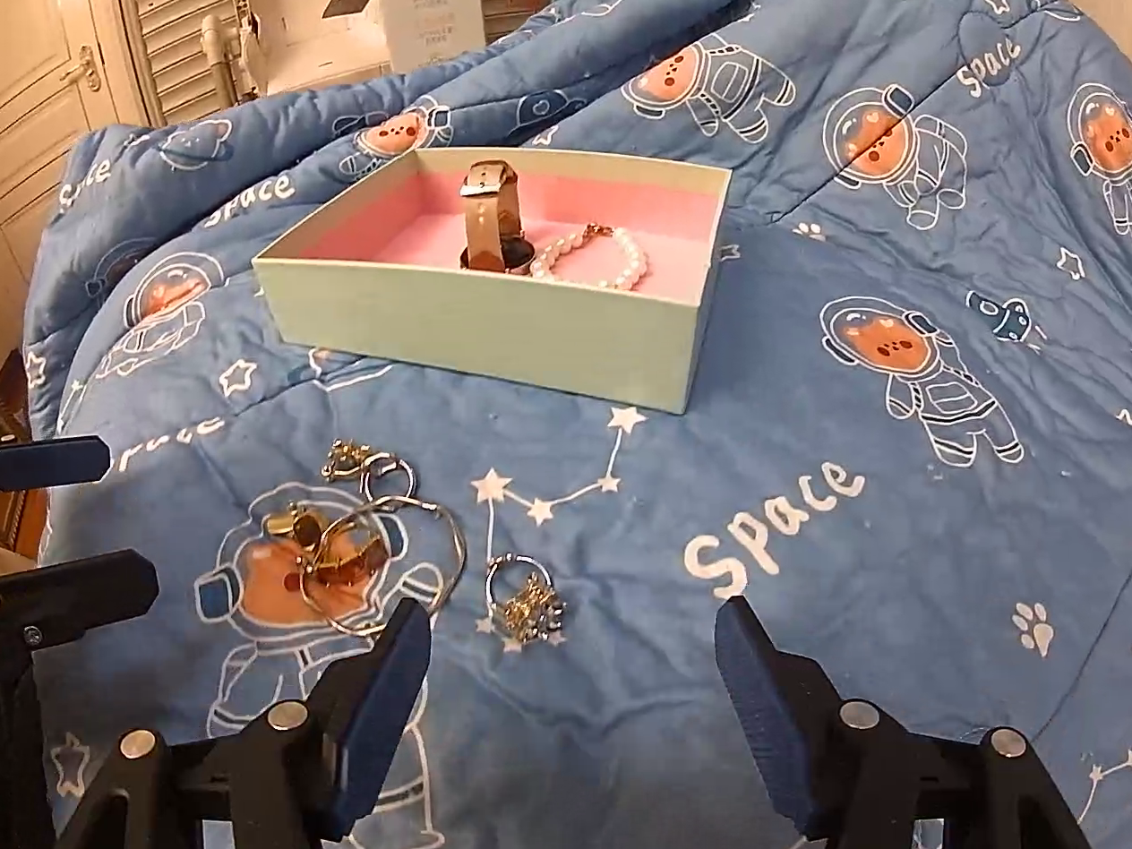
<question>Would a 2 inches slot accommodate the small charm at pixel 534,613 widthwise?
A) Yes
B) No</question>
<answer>A</answer>
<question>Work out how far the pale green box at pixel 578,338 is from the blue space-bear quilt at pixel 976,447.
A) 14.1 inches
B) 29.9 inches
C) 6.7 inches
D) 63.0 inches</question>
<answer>C</answer>
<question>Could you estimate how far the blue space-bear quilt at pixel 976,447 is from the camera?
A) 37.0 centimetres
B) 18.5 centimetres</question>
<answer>B</answer>
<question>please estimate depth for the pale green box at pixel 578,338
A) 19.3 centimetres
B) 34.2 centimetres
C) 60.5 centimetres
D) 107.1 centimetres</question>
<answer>A</answer>
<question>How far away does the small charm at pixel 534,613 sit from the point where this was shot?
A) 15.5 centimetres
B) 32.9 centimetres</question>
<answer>A</answer>
